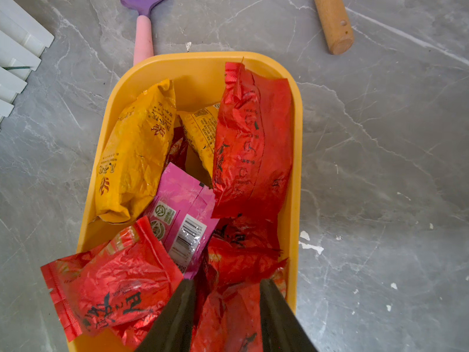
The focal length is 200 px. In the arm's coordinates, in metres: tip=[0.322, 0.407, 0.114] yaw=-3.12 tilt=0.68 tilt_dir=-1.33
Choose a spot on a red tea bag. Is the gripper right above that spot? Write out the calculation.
Red tea bag: pixel (228, 323)
Spot straight below the gripper: (235, 267)
Offset right in the picture: about 0.001 m
Offset up in the picture: about -0.018 m
Picture right, in the arm's axes = (cos(yaw), sin(yaw)) = (cos(-3.12), sin(-3.12)) = (-1.000, -0.022)
Picture up, in the arm's axes = (-sin(yaw), cos(yaw)) = (0.022, -1.000)
Move = offset right * picture right + offset up * picture up = 0.001 * (-1.000, -0.022) + (-0.018) * (0.022, -1.000) = (-0.001, 0.018) m
New position = tip + move = (0.322, 0.407) + (-0.001, 0.018) = (0.321, 0.425) m
Length of the move = sqrt((-0.001)^2 + 0.018^2) = 0.018 m
Lined up (within 0.02 m)? 0.018 < 0.02, so yes
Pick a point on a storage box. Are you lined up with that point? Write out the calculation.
Storage box: pixel (198, 69)
Spot straight below the gripper: (235, 267)
Offset right in the picture: about -0.033 m
Offset up in the picture: about 0.153 m
Picture right, in the arm's axes = (cos(yaw), sin(yaw)) = (cos(-3.12), sin(-3.12)) = (-1.000, -0.022)
Picture up, in the arm's axes = (-sin(yaw), cos(yaw)) = (0.022, -1.000)
Move = offset right * picture right + offset up * picture up = -0.033 * (-1.000, -0.022) + 0.153 * (0.022, -1.000) = (0.036, -0.152) m
New position = tip + move = (0.322, 0.407) + (0.036, -0.152) = (0.358, 0.255) m
Length of the move = sqrt(0.036^2 + (-0.152)^2) = 0.156 m
Lined up (within 0.02 m)? 0.156 >= 0.02, so no
